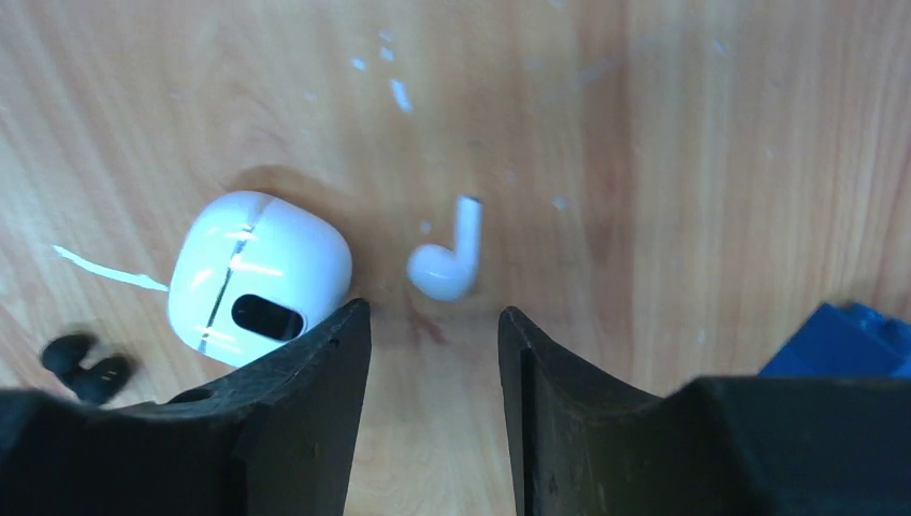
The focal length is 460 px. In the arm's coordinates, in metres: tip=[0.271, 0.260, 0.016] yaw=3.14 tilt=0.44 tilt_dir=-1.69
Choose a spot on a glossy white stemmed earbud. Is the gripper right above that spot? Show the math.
Glossy white stemmed earbud: at (440, 268)
Where the gripper would land: (432, 306)
Error right in the image ≈ 0.003 m
Error up in the image ≈ 0.018 m
Image right, in the arm's axes = (cos(yaw), sin(yaw)) = (cos(3.14), sin(3.14)) = (-1.000, 0.002)
Image up, in the arm's axes = (-sin(yaw), cos(yaw)) = (-0.002, -1.000)
Move = error right × image right + error up × image up = 0.003 × (-1.000, 0.002) + 0.018 × (-0.002, -1.000) = (-0.003, -0.018) m
Goal = tip + move = (0.271, 0.260) + (-0.003, -0.018) = (0.268, 0.242) m
Distance to move = √((-0.003)² + (-0.018)²) = 0.018 m
Lined up (within 0.02 m)? 0.018 < 0.02, so yes
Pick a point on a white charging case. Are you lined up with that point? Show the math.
White charging case: at (260, 282)
Where the gripper would land: (432, 306)
Error right in the image ≈ -0.045 m
Error up in the image ≈ 0.023 m
Image right, in the arm's axes = (cos(yaw), sin(yaw)) = (cos(3.14), sin(3.14)) = (-1.000, 0.002)
Image up, in the arm's axes = (-sin(yaw), cos(yaw)) = (-0.002, -1.000)
Move = error right × image right + error up × image up = -0.045 × (-1.000, 0.002) + 0.023 × (-0.002, -1.000) = (0.045, -0.023) m
Goal = tip + move = (0.271, 0.260) + (0.045, -0.023) = (0.316, 0.237) m
Distance to move = √(0.045² + (-0.023)²) = 0.051 m
Lined up (within 0.02 m)? 0.051 ≥ 0.02, so no
